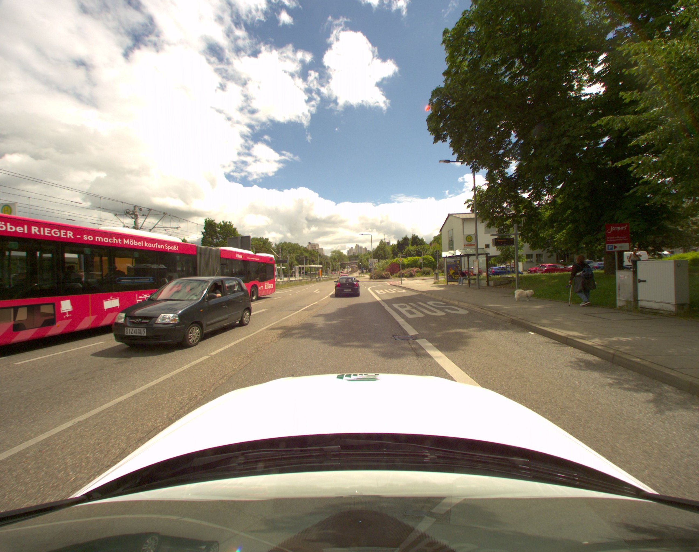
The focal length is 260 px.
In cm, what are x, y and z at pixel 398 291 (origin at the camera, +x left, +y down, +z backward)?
(-332, 129, -1982)

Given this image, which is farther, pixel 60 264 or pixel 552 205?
pixel 552 205

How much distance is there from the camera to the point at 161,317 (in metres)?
5.29

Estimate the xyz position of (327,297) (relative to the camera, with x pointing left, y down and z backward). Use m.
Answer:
(1.77, 1.53, -17.41)

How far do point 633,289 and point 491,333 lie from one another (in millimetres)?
4532

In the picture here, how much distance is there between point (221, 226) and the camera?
55183 millimetres

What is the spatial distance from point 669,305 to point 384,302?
9.75 metres

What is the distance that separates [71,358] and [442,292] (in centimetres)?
1443

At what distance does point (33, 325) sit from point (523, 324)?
1103cm

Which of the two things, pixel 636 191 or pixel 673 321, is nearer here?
pixel 673 321

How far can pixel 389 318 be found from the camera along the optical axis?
29.2 ft

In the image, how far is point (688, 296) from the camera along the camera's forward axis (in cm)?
731

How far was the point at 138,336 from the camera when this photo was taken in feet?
17.0

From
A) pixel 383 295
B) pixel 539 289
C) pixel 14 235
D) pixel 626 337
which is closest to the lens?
pixel 626 337

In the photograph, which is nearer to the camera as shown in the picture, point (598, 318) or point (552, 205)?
point (598, 318)

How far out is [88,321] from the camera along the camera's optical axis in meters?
6.59

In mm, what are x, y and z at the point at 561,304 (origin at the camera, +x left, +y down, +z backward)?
(-6806, 972, -8612)

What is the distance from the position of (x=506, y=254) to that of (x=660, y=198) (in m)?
22.1

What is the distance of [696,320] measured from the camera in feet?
18.2

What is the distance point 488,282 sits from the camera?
727 inches

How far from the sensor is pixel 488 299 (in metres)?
10.8

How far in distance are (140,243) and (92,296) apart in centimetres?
207

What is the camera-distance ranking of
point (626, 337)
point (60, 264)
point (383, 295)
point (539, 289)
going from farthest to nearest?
point (383, 295)
point (539, 289)
point (60, 264)
point (626, 337)
